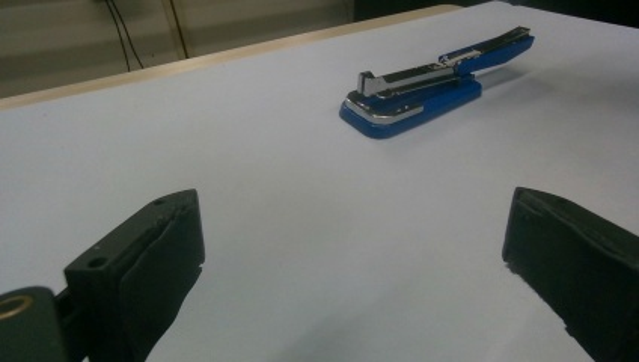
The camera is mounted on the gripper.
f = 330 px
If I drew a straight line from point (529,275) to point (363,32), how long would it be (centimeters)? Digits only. 43.6
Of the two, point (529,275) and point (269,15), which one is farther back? point (269,15)
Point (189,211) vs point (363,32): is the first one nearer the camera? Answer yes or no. yes
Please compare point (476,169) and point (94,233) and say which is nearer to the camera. point (94,233)
